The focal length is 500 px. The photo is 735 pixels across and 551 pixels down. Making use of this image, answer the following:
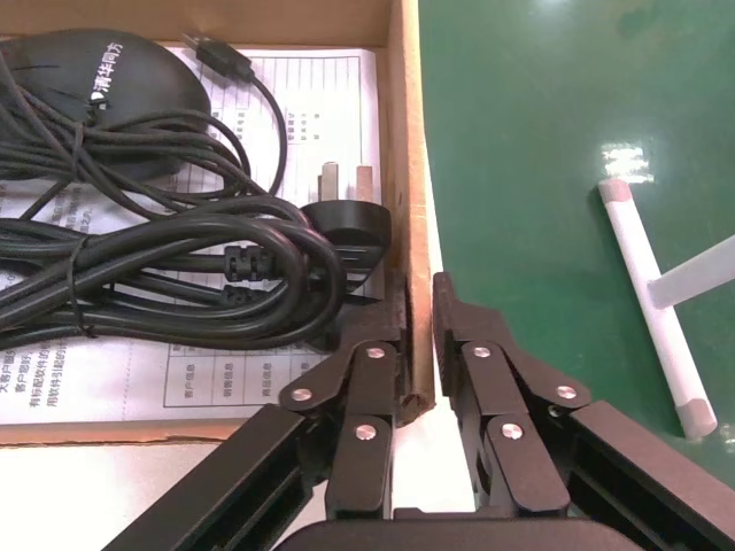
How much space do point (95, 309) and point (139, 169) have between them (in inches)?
2.52

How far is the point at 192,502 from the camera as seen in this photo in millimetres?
75

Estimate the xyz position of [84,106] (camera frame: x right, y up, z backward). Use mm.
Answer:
(-108, 65, -196)

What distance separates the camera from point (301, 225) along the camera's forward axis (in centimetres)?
16.0

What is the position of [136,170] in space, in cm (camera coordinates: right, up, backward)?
(-9.1, 4.1, -20.1)

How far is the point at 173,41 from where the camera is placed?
24.6cm

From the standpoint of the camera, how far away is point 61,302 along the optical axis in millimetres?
161

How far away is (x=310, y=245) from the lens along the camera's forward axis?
0.521 feet

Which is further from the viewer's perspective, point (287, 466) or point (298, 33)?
point (298, 33)

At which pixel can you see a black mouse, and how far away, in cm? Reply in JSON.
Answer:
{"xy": [52, 96], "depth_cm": 19.6}

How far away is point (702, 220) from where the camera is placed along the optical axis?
0.306 m

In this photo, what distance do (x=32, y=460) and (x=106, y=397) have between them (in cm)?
3.1

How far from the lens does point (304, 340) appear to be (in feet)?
0.556

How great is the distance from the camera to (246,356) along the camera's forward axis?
0.186m

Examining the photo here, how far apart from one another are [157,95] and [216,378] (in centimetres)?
11.5

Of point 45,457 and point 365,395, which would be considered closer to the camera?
point 365,395

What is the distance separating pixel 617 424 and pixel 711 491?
1.8 centimetres

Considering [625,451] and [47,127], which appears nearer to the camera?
[625,451]
